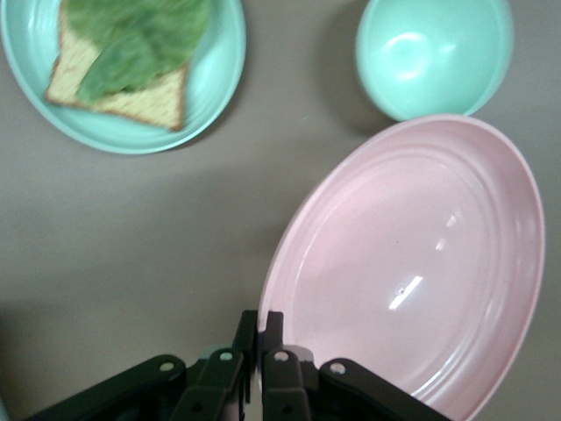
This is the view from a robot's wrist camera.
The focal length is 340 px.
Distance to point (138, 64) exceeds distance to the pink plate located at (413, 262) by how much? Reply in plain English. It's 8.3 centimeters deeper.
Which has the larger depth value, point (238, 27) or point (349, 113)? Reply in plain English. Point (349, 113) is the more distant one.
Who's farther from the camera here, point (299, 356) or point (126, 192)? Reply in plain English. It would be point (126, 192).
